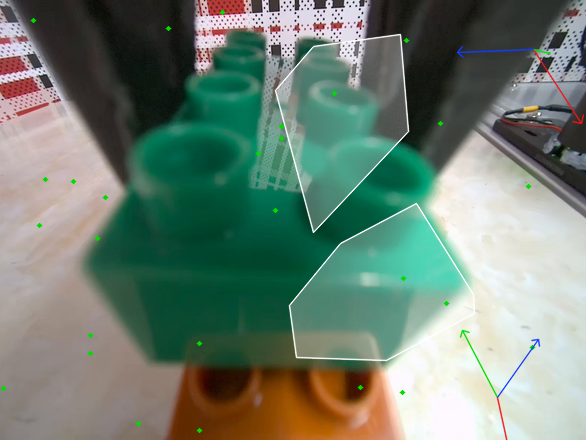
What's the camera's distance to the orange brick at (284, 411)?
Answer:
Depth: 3.7 cm.
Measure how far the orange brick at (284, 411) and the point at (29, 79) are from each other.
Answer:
It comes to 70.3 cm.
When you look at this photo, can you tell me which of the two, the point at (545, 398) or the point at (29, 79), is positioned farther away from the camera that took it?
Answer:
The point at (29, 79) is more distant.
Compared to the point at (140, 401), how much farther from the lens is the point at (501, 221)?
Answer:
8.8 cm, approximately.
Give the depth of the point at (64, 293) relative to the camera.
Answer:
It's about 13.8 cm away.
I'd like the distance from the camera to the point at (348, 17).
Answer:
Roughly 43.6 cm from the viewpoint.
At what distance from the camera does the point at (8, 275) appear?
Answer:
Depth: 14.7 cm.
